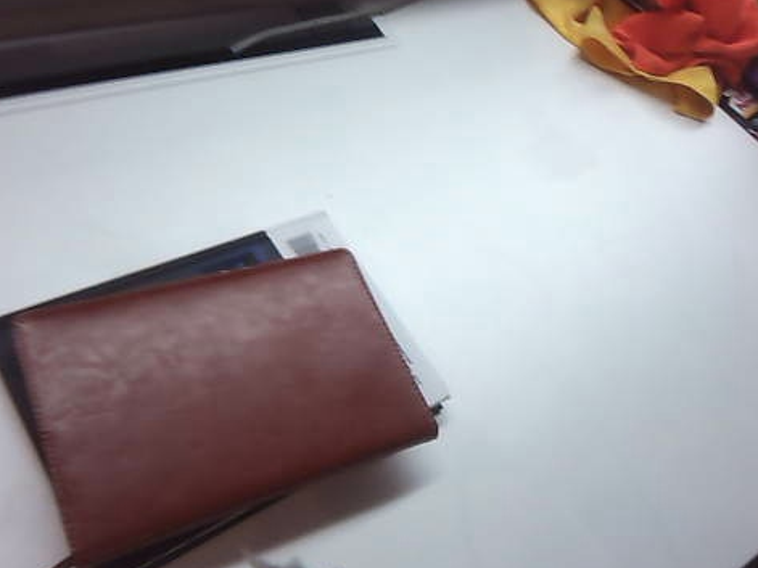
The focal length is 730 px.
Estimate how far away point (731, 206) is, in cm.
76.2
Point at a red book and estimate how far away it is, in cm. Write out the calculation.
Location: (219, 391)
Opposite edges: (42, 443), (408, 369)
Span in the image = √((408 − 42)² + (443 − 369)²) = 373 px
Actual span ≈ 22.0 cm
Distance = focal length × actual span ÷ span in the image = 730 × 22.0 ÷ 373 = 43.1 cm
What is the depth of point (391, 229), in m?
0.61
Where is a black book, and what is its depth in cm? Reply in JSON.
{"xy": [164, 271], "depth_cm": 49.4}
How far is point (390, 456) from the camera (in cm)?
49.6
